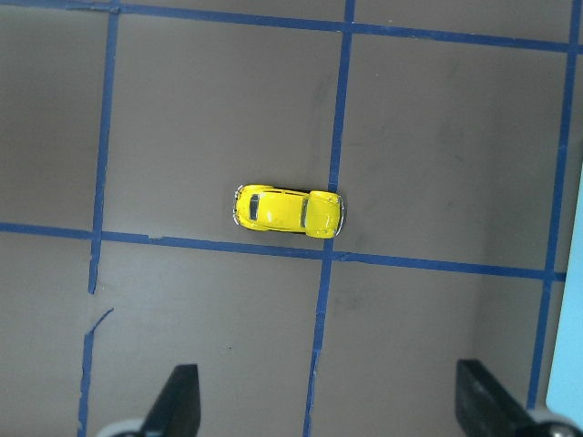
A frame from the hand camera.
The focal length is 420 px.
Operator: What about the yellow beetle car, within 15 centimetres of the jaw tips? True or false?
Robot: False
